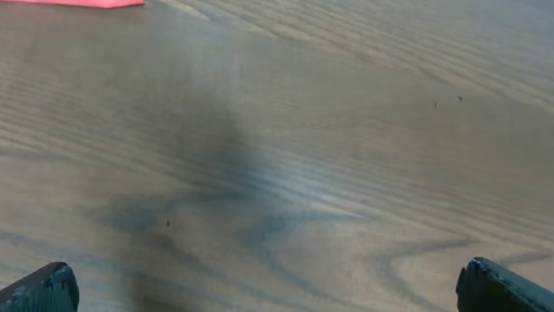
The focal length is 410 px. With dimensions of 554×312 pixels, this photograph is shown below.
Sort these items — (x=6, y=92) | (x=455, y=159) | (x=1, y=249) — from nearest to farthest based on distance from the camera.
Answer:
(x=1, y=249) → (x=6, y=92) → (x=455, y=159)

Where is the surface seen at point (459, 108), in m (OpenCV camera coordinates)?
(0.201, -0.053, 0.449)

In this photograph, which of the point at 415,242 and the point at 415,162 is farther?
the point at 415,162

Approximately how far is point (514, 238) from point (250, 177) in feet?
0.852

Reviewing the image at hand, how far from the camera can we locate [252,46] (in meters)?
0.413

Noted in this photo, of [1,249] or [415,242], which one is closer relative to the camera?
[1,249]

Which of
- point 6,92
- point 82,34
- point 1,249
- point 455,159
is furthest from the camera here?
point 455,159

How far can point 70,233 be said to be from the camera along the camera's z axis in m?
0.294

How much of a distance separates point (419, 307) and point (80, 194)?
0.930 feet

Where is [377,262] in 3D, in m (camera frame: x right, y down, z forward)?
(0.084, 0.089, 0.346)

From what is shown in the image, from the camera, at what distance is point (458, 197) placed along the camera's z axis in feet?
1.301

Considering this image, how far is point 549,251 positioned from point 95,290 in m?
0.404

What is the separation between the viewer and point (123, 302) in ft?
0.934

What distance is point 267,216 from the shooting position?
33.9 centimetres

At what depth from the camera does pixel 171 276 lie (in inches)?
11.82

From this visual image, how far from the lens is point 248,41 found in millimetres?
415

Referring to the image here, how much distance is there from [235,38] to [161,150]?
0.148 meters

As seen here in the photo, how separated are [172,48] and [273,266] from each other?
0.734ft

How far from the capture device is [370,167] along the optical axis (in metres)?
0.386

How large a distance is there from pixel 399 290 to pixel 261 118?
0.189m

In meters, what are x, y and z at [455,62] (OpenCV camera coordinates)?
(0.212, -0.112, 0.481)

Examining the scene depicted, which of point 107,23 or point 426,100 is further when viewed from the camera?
point 426,100

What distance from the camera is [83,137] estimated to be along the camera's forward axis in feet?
1.073
